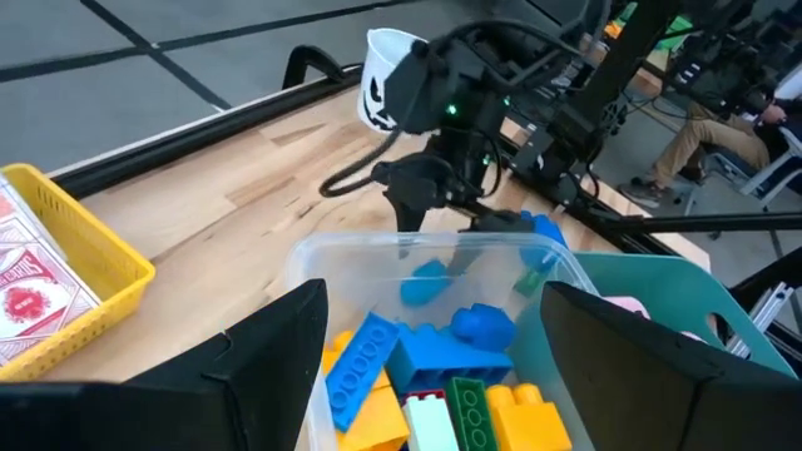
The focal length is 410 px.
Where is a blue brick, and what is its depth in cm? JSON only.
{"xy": [352, 376], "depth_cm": 30.0}
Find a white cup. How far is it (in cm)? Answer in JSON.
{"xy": [391, 41], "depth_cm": 63.8}
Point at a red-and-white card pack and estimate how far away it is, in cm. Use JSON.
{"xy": [45, 295], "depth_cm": 27.7}
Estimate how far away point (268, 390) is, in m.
0.07
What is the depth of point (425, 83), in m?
0.32
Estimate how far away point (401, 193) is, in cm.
37.2
